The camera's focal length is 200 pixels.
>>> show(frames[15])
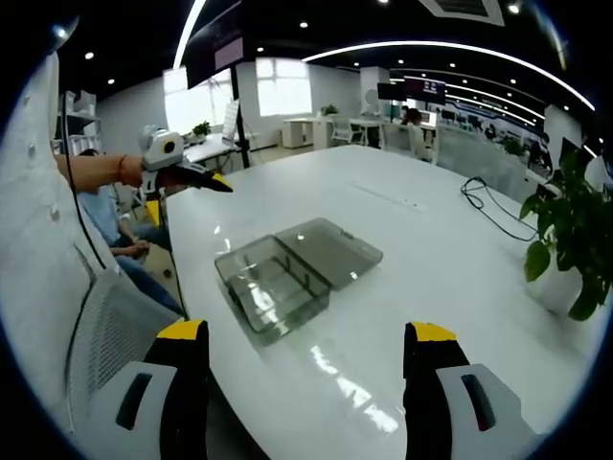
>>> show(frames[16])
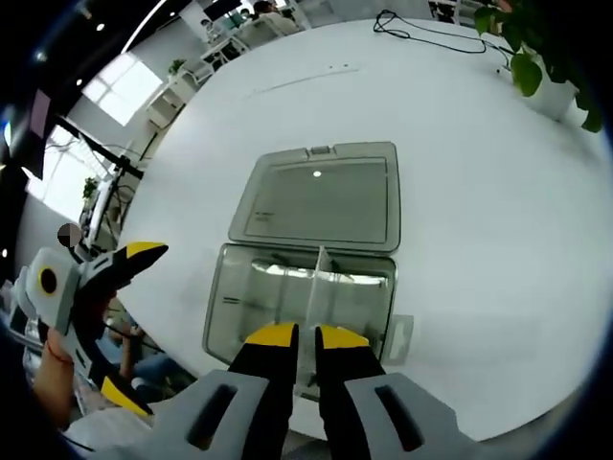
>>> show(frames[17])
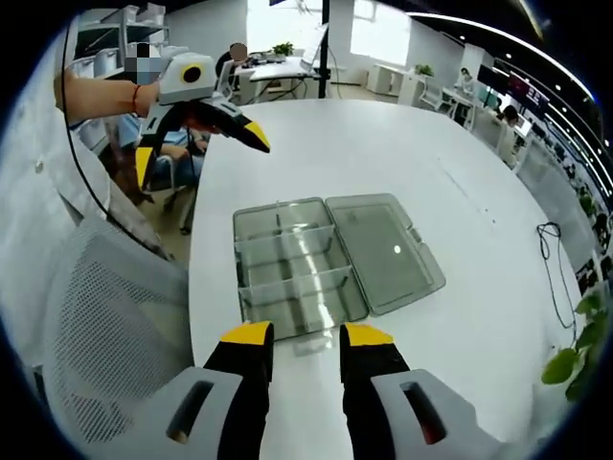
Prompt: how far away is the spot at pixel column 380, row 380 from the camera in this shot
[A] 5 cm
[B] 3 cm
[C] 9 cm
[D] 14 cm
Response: [A]

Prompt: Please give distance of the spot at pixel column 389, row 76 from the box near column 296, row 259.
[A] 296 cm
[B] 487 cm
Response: [B]

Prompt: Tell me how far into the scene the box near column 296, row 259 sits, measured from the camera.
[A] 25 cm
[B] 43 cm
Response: [A]

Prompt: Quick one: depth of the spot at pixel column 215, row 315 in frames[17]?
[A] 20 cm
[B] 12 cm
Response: [A]

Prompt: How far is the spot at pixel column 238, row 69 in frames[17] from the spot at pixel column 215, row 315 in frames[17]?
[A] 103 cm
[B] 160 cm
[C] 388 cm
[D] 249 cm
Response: [D]

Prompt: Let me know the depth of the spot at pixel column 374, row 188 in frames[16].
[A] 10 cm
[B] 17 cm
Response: [B]

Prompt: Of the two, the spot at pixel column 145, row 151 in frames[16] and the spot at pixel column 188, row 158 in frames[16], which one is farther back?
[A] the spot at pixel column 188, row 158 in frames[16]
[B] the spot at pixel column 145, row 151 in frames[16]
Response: [B]

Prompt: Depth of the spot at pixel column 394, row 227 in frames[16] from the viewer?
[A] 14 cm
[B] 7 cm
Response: [A]

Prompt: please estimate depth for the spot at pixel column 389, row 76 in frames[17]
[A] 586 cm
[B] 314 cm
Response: [B]

